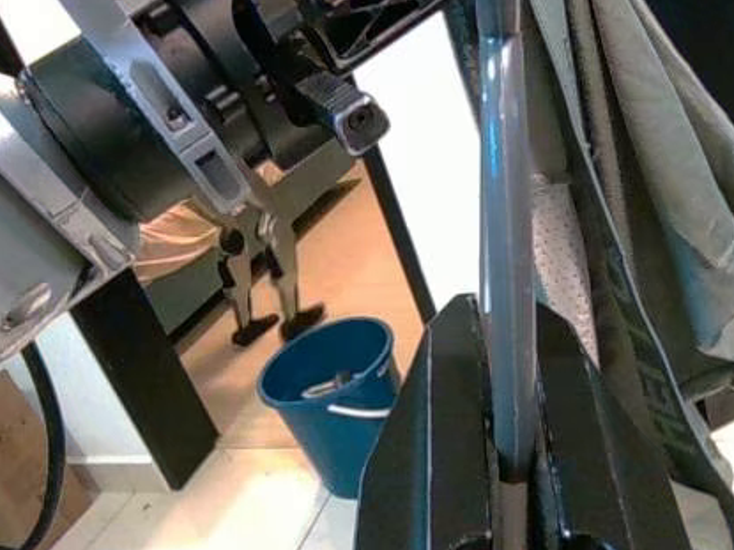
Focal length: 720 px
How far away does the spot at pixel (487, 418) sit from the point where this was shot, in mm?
76 mm
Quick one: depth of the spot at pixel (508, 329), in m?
0.072 m
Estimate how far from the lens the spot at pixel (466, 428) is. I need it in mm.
74 mm
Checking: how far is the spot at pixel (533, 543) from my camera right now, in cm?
7.1 cm
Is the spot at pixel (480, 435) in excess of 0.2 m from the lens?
No
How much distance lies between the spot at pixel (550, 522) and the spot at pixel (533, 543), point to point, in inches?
0.2 in
